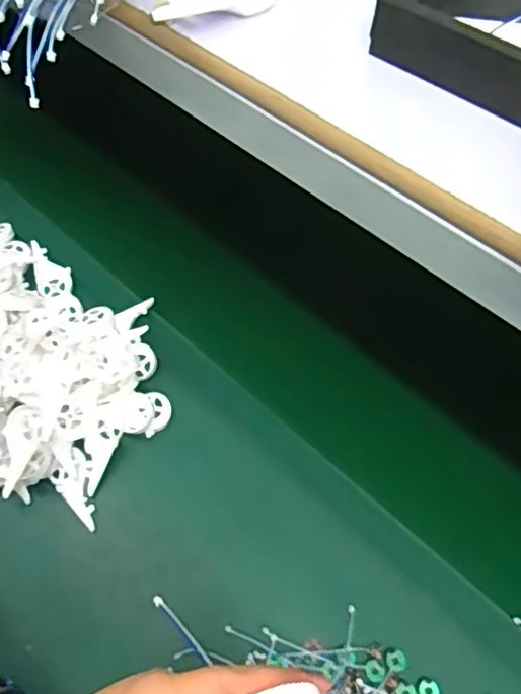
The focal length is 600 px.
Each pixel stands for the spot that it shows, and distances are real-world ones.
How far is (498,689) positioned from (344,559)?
174mm

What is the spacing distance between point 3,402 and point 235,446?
10.63 inches

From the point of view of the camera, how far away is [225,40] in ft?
1.213

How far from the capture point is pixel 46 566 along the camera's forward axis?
643mm

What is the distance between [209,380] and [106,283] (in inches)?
8.15

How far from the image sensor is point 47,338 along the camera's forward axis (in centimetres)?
72.6

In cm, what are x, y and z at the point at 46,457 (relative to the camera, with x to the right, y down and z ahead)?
(-23.8, 11.4, 65.9)

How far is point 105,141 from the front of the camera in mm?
934

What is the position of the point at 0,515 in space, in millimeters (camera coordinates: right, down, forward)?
(-289, 177, 666)

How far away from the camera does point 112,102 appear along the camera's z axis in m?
0.886

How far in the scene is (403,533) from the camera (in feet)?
2.117

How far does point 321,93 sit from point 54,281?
0.524 meters

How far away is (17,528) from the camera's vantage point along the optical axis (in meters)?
0.661

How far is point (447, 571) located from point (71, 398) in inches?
17.00

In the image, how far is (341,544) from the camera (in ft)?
2.088

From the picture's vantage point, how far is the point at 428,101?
1.150ft

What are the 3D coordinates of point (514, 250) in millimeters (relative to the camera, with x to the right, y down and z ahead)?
(123, -51, 300)

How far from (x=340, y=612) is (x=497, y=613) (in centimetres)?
15.2
